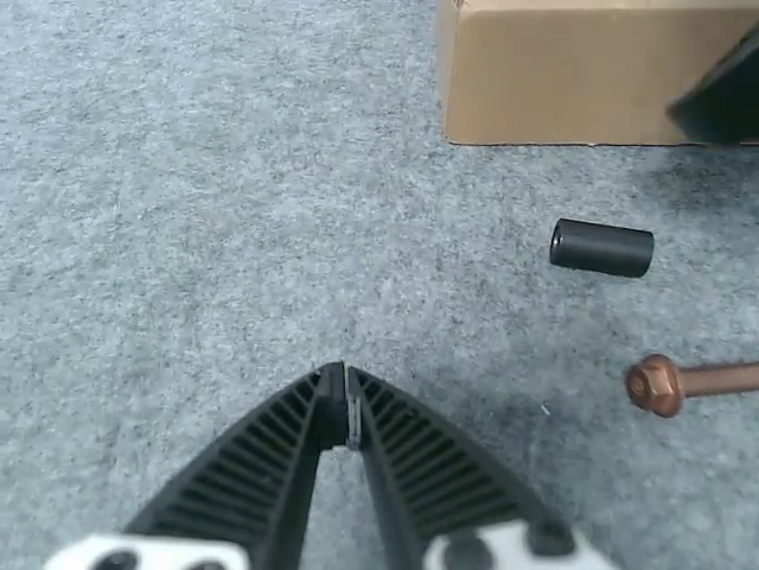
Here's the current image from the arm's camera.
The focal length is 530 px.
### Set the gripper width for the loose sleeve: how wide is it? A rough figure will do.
19 millimeters.

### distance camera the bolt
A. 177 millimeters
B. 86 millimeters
A

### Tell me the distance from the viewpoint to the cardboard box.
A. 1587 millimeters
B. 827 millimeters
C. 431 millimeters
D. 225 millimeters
D

